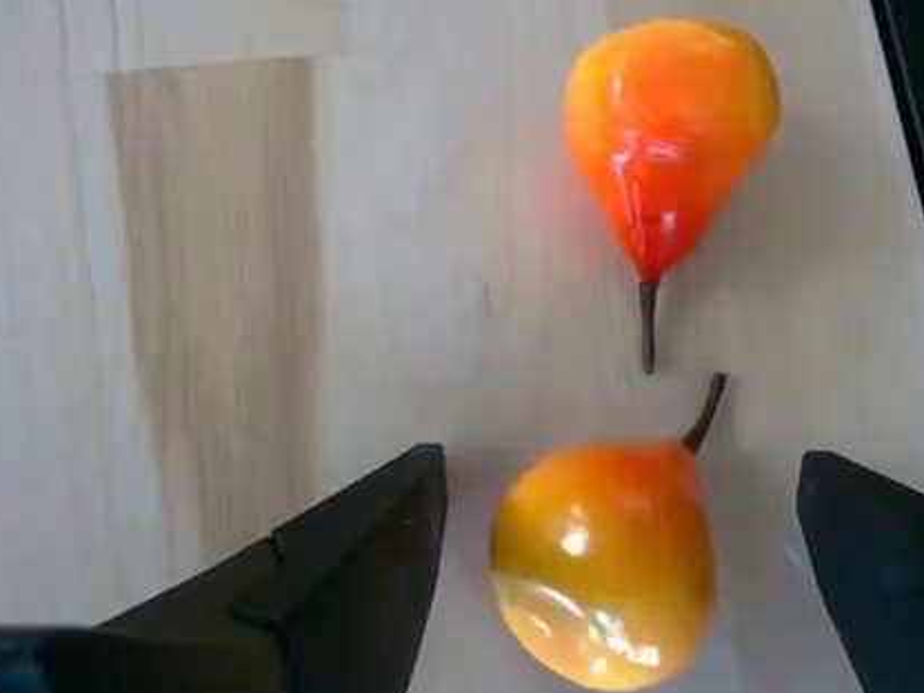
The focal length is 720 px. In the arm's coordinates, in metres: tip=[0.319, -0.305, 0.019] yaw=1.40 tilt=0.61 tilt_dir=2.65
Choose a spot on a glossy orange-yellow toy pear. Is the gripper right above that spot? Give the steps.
Glossy orange-yellow toy pear: pixel (605, 563)
Spot straight below the gripper: (624, 494)
Offset right in the image ≈ -0.007 m
Offset up in the image ≈ -0.009 m
Image right, in the arm's axes = (cos(yaw), sin(yaw)) = (cos(1.40), sin(1.40)) = (0.170, 0.985)
Image up, in the arm's axes = (-sin(yaw), cos(yaw)) = (-0.985, 0.170)
Move = offset right · image right + offset up · image up = -0.007 · (0.170, 0.985) + (-0.009) · (-0.985, 0.170) = (0.008, -0.008) m
Target = tip + move = (0.319, -0.305) + (0.008, -0.008) = (0.327, -0.313) m
Length of the move = √(0.008² + (-0.008)²) = 0.011 m
Lined up (within 0.02 m)? 0.011 < 0.02, so yes
